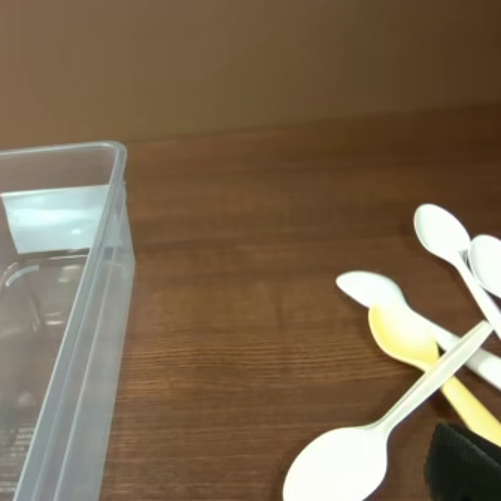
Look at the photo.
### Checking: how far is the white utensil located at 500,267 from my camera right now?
33.4 centimetres

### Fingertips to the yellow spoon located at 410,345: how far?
23.8 centimetres

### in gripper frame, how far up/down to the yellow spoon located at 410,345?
Down 9.3 centimetres

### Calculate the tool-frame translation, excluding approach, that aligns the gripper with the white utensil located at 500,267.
Right 21.3 centimetres / down 6.8 centimetres

